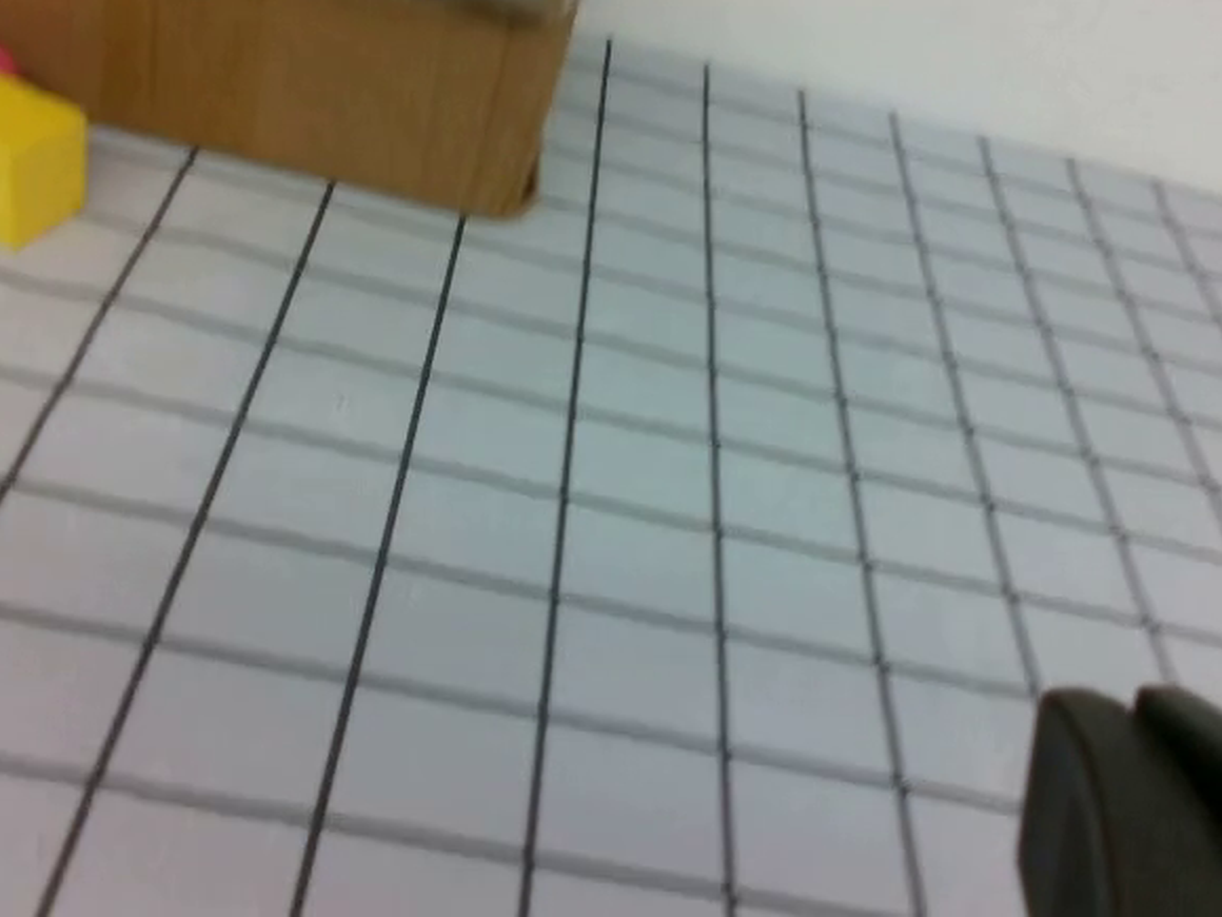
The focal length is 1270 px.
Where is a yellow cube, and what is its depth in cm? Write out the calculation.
Pixel: (13, 138)
Edge pixels: (15, 81), (15, 247)
Size in the image = 247 − 81 = 166 px
True size ≈ 5.0 cm
Distance from the camera = focal length × true size / size in the image = 1270 × 5.0 / 166 = 38.3 cm
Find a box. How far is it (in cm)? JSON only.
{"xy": [186, 30], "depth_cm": 40.8}
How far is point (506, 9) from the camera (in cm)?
40.3
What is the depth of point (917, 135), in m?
0.609
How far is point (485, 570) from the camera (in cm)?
34.7
